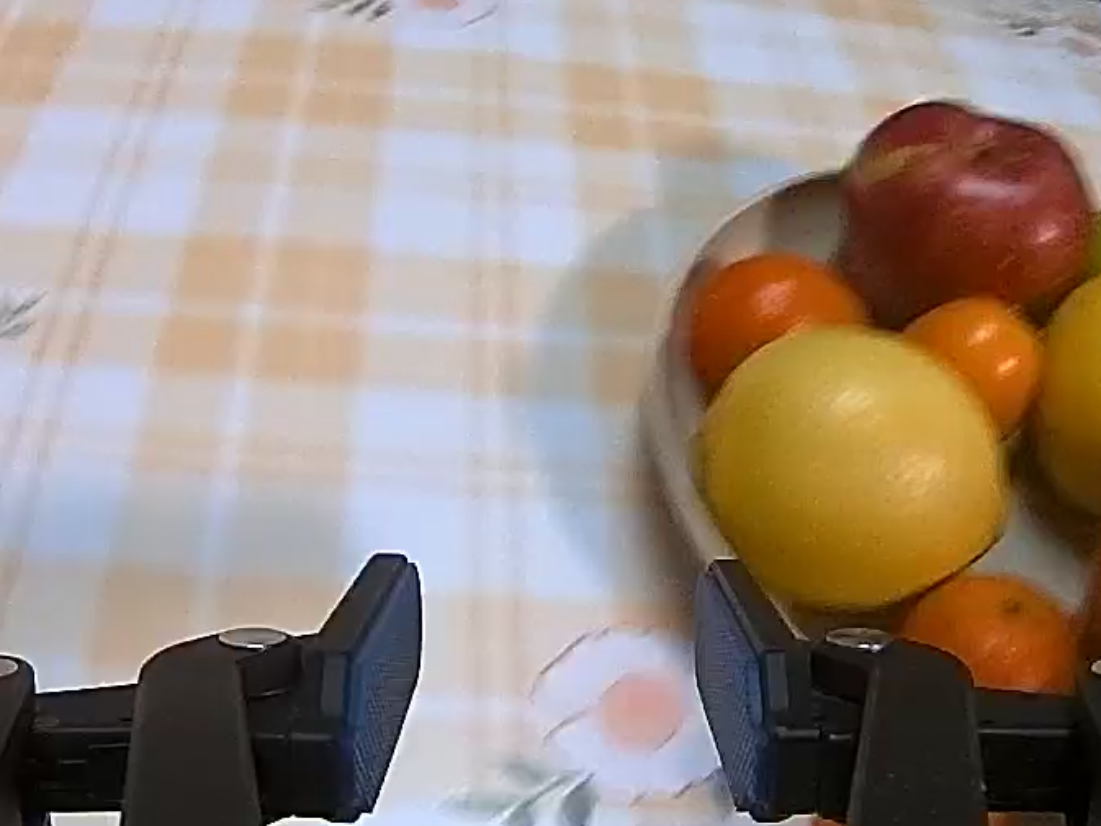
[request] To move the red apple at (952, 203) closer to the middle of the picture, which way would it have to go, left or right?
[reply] left
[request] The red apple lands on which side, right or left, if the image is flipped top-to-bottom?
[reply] right
